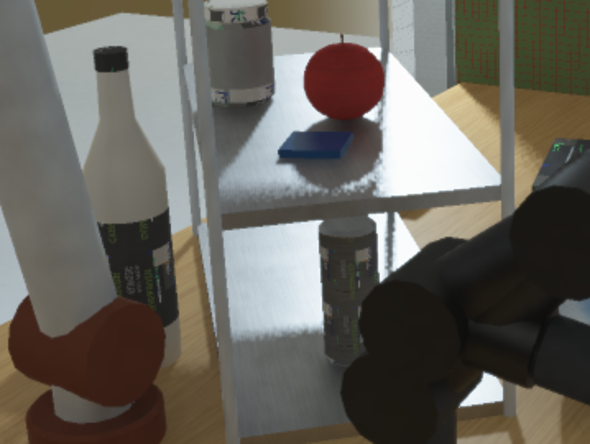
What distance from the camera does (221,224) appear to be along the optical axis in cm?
99.1

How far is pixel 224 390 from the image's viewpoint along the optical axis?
1040 millimetres

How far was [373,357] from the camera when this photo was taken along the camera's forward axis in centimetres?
74.9

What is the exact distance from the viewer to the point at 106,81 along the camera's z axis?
1.137m

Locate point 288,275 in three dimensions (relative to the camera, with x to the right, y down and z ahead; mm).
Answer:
(-7, 57, 1368)

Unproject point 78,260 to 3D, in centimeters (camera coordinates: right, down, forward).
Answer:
(-16.7, 2.9, 100.4)

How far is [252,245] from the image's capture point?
145.5 centimetres

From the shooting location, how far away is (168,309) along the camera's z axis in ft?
3.964

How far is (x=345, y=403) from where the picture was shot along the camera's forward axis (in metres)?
0.778

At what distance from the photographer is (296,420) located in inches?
42.57

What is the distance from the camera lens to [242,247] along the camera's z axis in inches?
57.16
